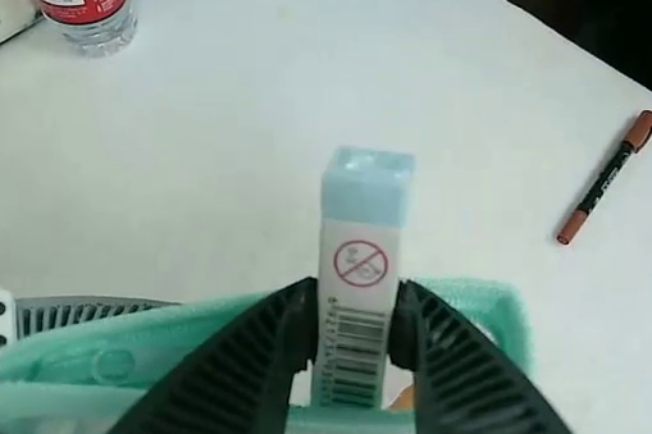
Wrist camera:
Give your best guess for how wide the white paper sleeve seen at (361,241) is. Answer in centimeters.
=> That'd be about 1.6 cm.
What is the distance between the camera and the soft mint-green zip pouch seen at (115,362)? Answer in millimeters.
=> Maybe 145 mm.
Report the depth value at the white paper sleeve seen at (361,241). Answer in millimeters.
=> Estimated at 124 mm.
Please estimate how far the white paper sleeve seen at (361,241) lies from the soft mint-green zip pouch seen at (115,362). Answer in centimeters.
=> ~7.3 cm
